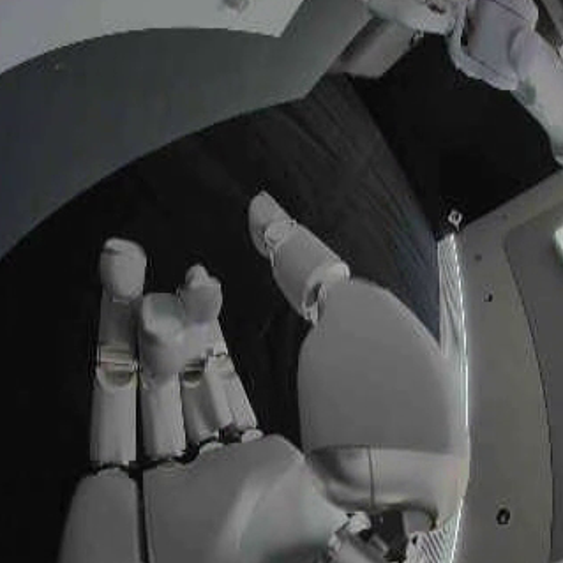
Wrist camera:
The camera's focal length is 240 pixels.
From where the camera is, is pixel [133, 101] the more distant one compared to pixel [101, 90]? Write 1 for yes and 0 for no. -> 1
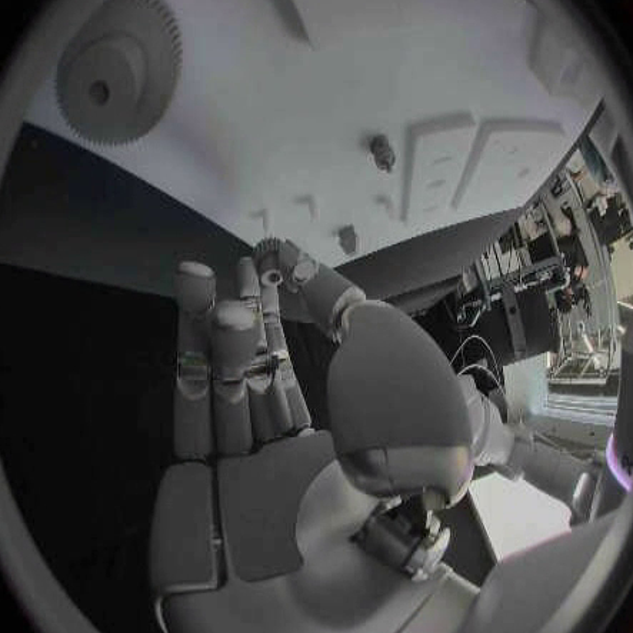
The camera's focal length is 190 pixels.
From where the camera is, is pixel [219, 216] the more distant one compared to pixel [189, 255]? Write 1 for yes and 0 for no. -> 0
